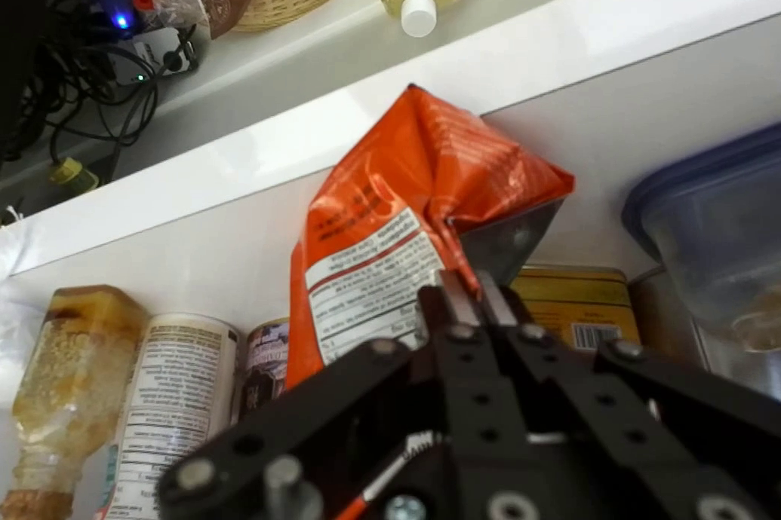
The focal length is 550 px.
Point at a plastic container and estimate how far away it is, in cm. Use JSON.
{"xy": [745, 242], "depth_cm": 17.6}
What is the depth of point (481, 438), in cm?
8.8
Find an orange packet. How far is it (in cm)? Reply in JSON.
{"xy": [348, 203], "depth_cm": 18.2}
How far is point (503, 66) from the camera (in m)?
0.181
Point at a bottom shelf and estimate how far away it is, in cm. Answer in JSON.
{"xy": [253, 151], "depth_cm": 23.0}
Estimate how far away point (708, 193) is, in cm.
18.3
